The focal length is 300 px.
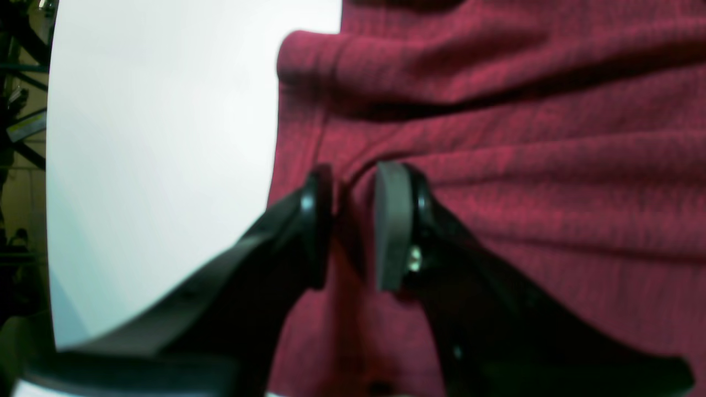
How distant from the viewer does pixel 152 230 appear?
0.561ft

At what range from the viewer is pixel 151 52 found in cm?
17.3

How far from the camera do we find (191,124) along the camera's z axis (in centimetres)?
15.9

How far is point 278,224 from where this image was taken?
0.083m

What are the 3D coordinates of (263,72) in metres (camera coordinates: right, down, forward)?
(-0.045, -0.060, 0.139)

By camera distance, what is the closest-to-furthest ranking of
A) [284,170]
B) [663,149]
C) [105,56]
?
1. [663,149]
2. [284,170]
3. [105,56]

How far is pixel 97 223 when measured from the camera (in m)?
0.195

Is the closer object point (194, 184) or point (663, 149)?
point (663, 149)

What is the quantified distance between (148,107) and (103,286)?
119 mm

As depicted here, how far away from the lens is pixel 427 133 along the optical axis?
111 mm

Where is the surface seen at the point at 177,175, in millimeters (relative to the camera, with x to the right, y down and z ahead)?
(-99, -15, 163)

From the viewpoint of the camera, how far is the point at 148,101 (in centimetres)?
17.4

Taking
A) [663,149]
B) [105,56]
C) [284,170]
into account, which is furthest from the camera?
[105,56]

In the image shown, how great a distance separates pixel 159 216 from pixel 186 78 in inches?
3.09

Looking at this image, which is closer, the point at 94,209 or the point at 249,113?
the point at 249,113

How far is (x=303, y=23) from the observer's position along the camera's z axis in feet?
0.430

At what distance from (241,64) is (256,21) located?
0.070 feet

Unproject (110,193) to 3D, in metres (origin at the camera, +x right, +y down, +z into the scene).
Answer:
(-0.159, -0.005, 0.190)

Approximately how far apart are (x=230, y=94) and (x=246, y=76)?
13 mm

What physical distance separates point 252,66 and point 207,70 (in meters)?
0.031

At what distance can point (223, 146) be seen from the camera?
149 millimetres

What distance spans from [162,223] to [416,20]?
0.165m
